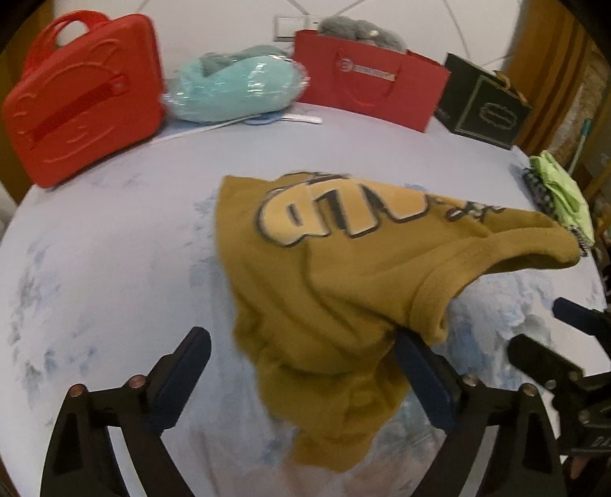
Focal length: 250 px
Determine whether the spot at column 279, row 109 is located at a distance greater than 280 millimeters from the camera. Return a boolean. True
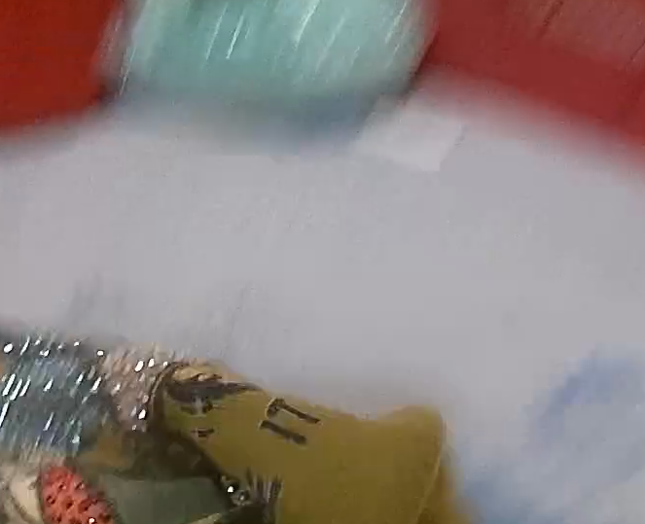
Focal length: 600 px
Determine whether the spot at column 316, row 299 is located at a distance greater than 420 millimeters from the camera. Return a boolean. False
